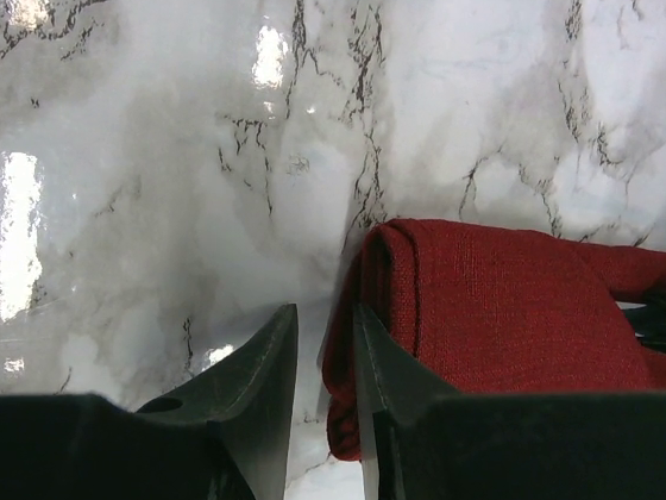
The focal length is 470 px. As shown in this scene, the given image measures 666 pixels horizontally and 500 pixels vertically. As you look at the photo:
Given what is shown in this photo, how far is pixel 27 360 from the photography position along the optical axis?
0.13 meters

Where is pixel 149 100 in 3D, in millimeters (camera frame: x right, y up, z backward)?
(-48, 39, -122)

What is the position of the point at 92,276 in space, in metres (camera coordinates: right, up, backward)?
(-0.067, -0.007, -0.131)

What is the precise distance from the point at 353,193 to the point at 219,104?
4.8cm

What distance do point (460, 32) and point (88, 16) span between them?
104 mm

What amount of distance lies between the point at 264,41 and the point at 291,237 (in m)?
0.06

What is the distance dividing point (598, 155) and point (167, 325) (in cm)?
16.8

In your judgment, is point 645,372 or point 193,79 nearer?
point 193,79

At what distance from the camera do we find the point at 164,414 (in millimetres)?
68

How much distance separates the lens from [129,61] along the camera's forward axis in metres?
0.12

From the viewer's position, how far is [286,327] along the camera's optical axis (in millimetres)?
124

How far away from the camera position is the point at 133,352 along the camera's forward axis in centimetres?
14.1

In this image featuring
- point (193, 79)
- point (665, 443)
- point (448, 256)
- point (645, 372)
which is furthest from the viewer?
point (645, 372)

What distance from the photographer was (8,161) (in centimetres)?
11.6

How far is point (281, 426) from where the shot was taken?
0.11 metres

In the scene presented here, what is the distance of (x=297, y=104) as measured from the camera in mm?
135

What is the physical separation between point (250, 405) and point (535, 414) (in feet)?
0.18

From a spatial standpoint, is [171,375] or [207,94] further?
[171,375]

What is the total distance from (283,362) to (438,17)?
11.1 centimetres

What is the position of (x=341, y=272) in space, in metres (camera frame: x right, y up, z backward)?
(0.003, -0.007, -0.156)

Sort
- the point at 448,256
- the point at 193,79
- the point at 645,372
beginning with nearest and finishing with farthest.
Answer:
the point at 193,79, the point at 448,256, the point at 645,372

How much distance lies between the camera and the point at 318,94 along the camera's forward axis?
136 mm
